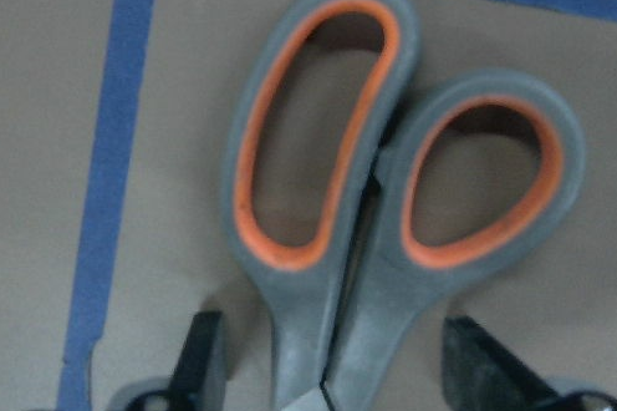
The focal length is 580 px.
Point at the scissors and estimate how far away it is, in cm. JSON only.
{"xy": [327, 377], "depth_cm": 14.2}
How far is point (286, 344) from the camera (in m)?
0.140
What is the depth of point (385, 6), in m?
0.129
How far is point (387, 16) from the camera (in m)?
0.128
